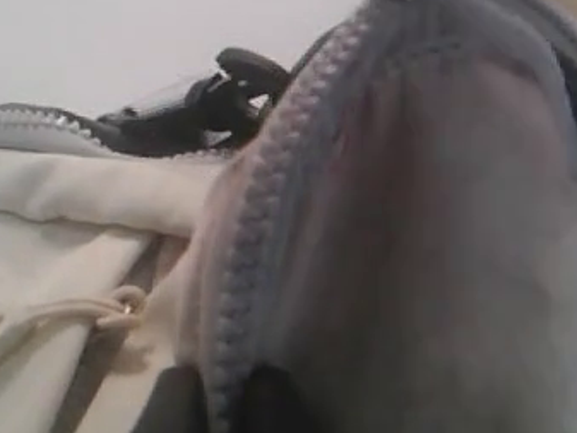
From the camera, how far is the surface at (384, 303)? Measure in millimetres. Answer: Approx. 141 millimetres.
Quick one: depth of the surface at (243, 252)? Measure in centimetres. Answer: Approx. 11 centimetres.
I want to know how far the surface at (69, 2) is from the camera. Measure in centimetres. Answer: Approx. 35 centimetres.
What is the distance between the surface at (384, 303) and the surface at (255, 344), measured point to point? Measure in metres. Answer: Approx. 0.04 metres.
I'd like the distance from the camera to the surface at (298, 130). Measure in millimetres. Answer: Approx. 112 millimetres.
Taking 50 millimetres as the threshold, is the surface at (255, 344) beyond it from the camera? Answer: Yes.
